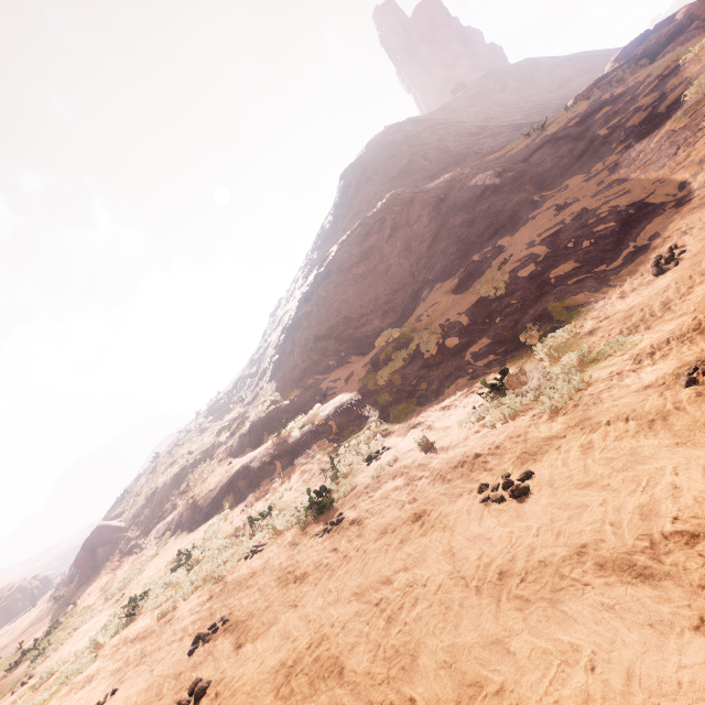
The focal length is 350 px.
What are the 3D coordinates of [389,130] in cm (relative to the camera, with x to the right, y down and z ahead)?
(413, -2485, 3947)

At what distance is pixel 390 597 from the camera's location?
4.31m

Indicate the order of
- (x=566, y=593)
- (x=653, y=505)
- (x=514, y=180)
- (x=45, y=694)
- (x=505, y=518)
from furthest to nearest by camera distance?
(x=514, y=180) → (x=45, y=694) → (x=505, y=518) → (x=653, y=505) → (x=566, y=593)

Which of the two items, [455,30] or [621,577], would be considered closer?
[621,577]

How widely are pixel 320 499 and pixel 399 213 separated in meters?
17.1

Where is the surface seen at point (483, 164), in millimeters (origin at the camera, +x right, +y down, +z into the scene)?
(6943, -9990, 18750)

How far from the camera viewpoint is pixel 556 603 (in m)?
2.94

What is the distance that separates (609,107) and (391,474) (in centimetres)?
1643

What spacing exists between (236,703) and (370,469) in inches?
218

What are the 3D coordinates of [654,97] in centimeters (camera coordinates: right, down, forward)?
(1004, -847, 1170)

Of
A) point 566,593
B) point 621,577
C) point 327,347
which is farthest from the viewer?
point 327,347

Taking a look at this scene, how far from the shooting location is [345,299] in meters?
21.6

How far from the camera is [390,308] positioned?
1980cm

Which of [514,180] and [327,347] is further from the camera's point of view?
[327,347]

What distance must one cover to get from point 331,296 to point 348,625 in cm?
1928

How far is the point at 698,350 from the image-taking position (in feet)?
15.7

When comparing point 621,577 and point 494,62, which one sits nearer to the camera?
point 621,577

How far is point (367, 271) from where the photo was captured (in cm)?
2131

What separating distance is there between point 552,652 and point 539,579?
70cm

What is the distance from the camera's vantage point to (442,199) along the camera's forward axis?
19.4 m

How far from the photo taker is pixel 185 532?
17.1m

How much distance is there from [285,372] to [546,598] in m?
19.4

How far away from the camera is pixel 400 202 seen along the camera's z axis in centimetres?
2147
